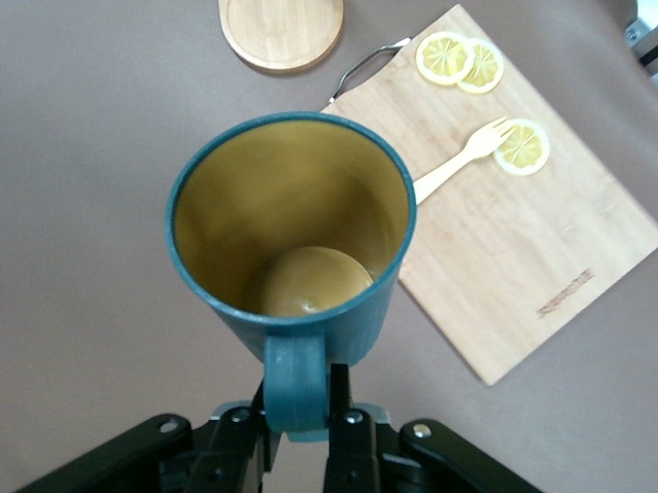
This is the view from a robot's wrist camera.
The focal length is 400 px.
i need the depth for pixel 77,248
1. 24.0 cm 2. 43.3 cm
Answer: 2
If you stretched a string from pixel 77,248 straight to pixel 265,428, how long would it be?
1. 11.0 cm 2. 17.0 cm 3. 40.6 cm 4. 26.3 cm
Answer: 3
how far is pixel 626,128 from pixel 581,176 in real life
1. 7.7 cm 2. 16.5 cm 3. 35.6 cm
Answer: 1
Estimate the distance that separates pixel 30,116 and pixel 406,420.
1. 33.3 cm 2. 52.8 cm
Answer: 2
